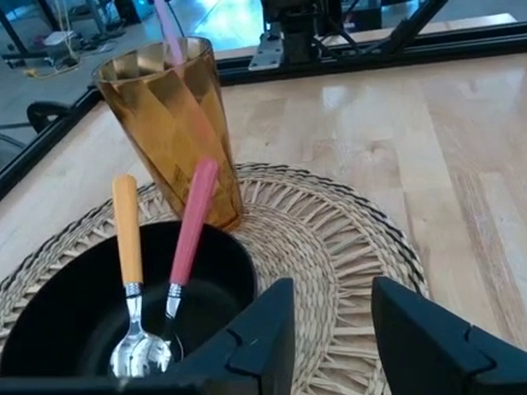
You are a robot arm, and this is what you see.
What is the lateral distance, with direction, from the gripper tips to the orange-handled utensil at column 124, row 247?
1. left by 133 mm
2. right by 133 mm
1. left by 133 mm

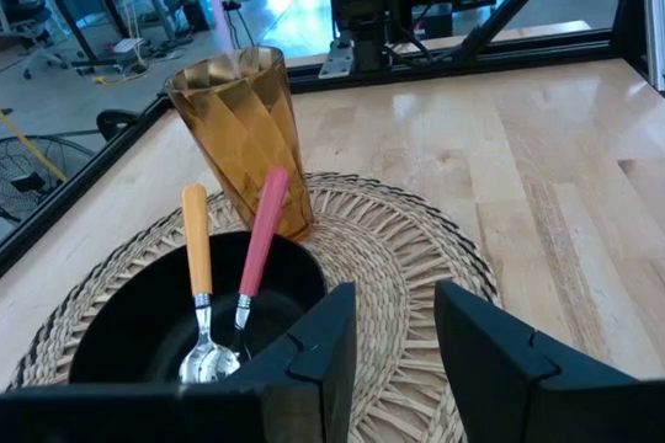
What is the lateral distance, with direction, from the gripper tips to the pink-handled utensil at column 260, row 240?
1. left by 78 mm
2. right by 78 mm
1. left by 78 mm

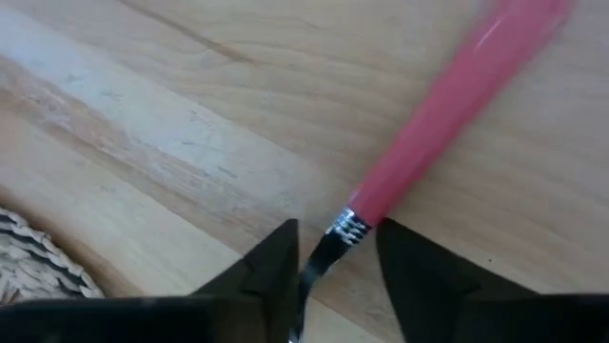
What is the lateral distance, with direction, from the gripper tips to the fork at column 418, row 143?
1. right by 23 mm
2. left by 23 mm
1. right by 23 mm

